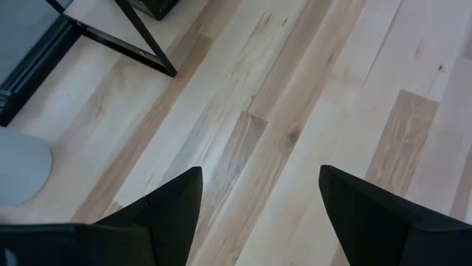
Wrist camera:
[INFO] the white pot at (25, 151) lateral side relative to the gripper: left
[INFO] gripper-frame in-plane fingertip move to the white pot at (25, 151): 28 cm left, 7 cm down
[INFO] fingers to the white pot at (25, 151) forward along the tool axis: 18 cm
